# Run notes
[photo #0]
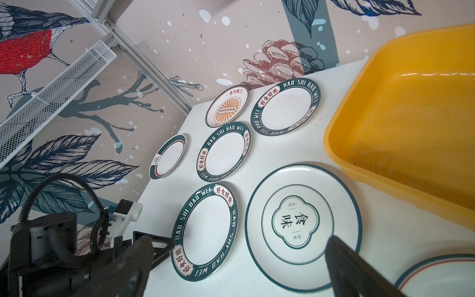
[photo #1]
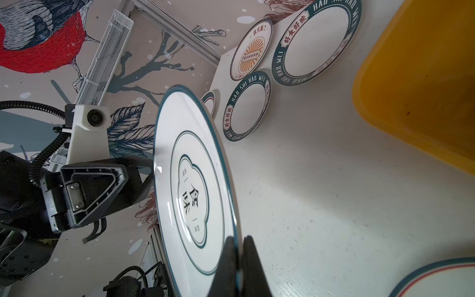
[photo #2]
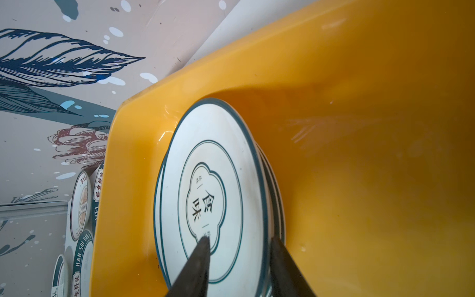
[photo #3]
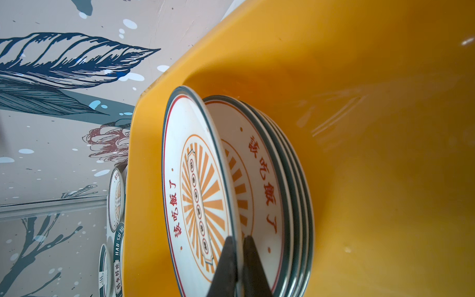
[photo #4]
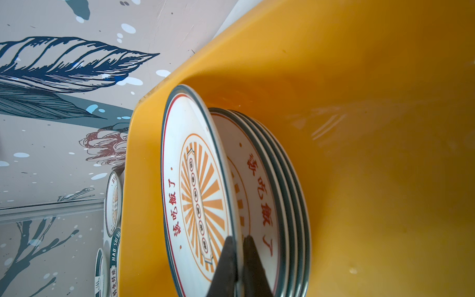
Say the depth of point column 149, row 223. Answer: 243 millimeters.
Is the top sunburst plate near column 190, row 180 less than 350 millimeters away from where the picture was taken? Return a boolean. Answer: True
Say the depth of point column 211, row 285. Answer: 65 millimeters.
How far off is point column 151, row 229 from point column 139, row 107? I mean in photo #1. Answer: 473 millimeters.
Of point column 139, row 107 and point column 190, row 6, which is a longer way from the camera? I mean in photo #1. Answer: Point column 139, row 107.
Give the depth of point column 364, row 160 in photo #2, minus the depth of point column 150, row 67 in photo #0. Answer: -582 millimeters.
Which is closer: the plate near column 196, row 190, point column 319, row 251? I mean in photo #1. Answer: The plate near column 196, row 190.
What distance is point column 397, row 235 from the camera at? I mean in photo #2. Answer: 103 millimeters.
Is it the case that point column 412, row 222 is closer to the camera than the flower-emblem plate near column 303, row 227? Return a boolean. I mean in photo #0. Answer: True
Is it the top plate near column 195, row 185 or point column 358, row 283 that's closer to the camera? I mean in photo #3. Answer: Point column 358, row 283.
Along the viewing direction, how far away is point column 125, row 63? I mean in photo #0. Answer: 653 millimeters.
